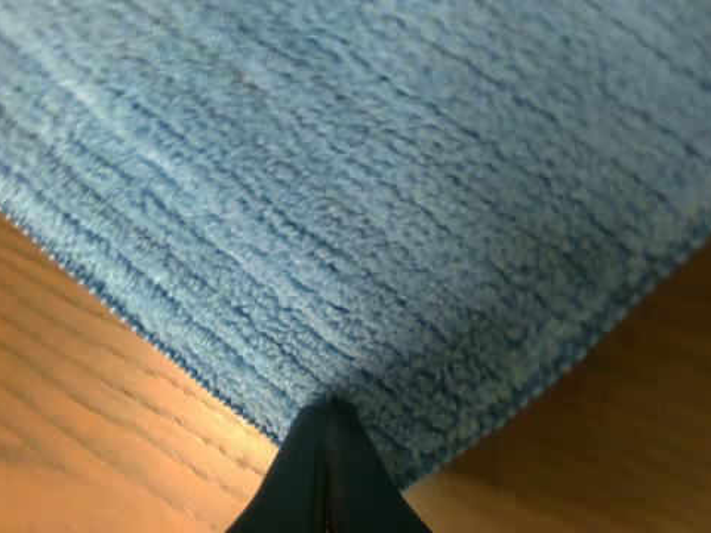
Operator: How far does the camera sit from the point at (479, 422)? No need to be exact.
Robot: 9 cm
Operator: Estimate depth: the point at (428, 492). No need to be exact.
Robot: 10 cm
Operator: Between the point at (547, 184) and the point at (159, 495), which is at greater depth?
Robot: the point at (159, 495)
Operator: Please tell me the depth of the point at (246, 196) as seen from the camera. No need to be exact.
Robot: 9 cm
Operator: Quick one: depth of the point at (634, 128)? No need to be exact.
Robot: 8 cm
